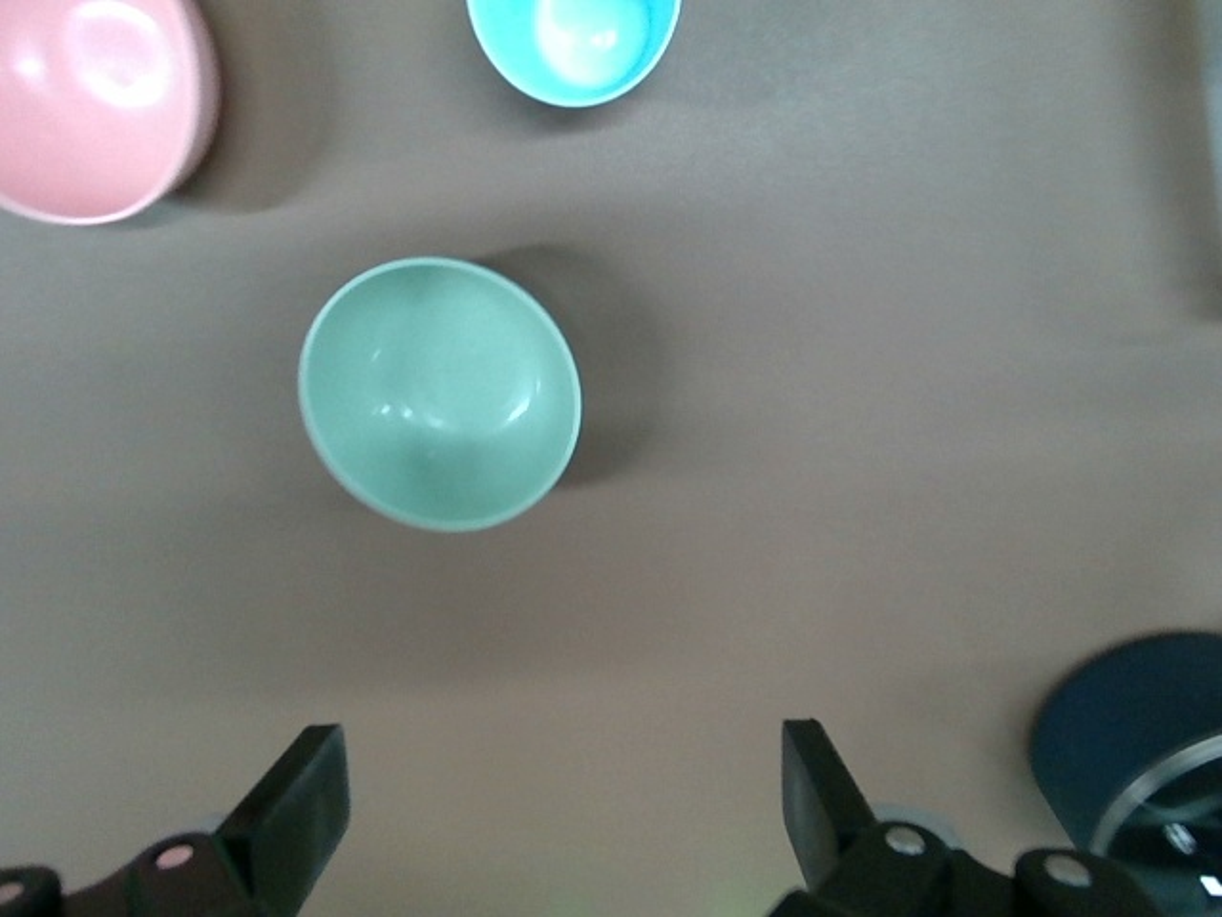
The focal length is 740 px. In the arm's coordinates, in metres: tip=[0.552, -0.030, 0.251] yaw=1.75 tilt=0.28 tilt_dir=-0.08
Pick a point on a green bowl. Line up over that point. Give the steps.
Green bowl: at (440, 390)
Where the gripper would land: (624, 393)
Error right in the image ≈ -0.100 m
Error up in the image ≈ 0.003 m
Image right, in the arm's axes = (cos(yaw), sin(yaw)) = (cos(1.75), sin(1.75)) = (-0.178, 0.984)
Image up, in the arm's axes = (-sin(yaw), cos(yaw)) = (-0.984, -0.178)
Move = error right × image right + error up × image up = -0.100 × (-0.178, 0.984) + 0.003 × (-0.984, -0.178) = (0.015, -0.099) m
Target = tip + move = (0.552, -0.030) + (0.015, -0.099) = (0.567, -0.129) m
Length of the move = √(0.015² + (-0.099)²) = 0.100 m
Lined up to begin with (within 0.02 m)? 0.100 ≥ 0.02, so no
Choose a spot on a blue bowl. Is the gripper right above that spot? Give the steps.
Blue bowl: at (569, 52)
Where the gripper would land: (624, 393)
Error right in the image ≈ -0.025 m
Error up in the image ≈ 0.165 m
Image right, in the arm's axes = (cos(yaw), sin(yaw)) = (cos(1.75), sin(1.75)) = (-0.178, 0.984)
Image up, in the arm's axes = (-sin(yaw), cos(yaw)) = (-0.984, -0.178)
Move = error right × image right + error up × image up = -0.025 × (-0.178, 0.984) + 0.165 × (-0.984, -0.178) = (-0.158, -0.054) m
Target = tip + move = (0.552, -0.030) + (-0.158, -0.054) = (0.394, -0.084) m
Length of the move = √((-0.158)² + (-0.054)²) = 0.167 m
Lined up (within 0.02 m)? 0.167 ≥ 0.02, so no
